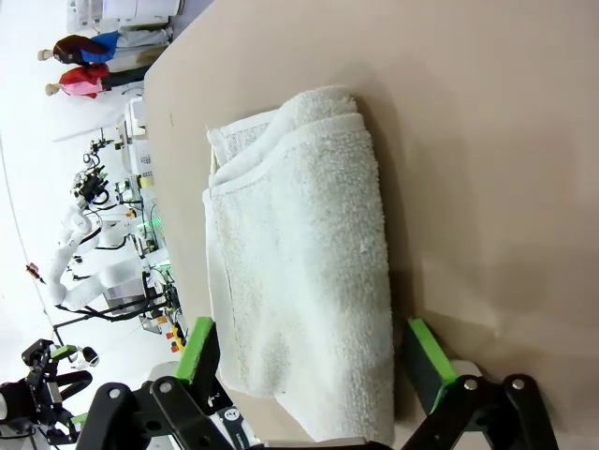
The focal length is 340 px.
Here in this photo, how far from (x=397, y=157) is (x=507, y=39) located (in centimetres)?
6.3

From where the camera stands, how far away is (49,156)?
149.66 inches

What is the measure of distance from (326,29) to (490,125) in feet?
0.31

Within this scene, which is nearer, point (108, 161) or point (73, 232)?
point (73, 232)

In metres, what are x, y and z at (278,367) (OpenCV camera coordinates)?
(-0.015, 0.091, 0.216)

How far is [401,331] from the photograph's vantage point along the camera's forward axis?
0.495ft

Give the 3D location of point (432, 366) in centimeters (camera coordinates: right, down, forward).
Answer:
(4.4, 4.5, 10.1)

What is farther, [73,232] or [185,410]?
[73,232]

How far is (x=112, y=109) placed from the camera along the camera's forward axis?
4196 mm

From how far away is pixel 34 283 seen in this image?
3.99 m

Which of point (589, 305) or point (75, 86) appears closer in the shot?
point (589, 305)

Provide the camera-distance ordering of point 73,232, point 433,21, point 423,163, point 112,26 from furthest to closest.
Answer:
point 112,26 → point 73,232 → point 423,163 → point 433,21

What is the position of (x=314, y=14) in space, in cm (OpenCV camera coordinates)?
(0.7, -10.8, 14.5)

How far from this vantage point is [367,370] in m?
0.13

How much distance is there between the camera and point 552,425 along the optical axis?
0.09 m

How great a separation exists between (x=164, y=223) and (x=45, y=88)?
4.76 meters

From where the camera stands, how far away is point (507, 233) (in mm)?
97

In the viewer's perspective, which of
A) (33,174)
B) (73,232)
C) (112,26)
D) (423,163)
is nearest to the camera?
(423,163)

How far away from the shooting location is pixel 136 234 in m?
2.33

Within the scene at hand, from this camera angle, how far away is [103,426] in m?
0.07

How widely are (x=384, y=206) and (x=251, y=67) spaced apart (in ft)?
0.45

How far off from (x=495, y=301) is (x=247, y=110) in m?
0.20

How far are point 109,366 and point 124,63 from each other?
400.2cm
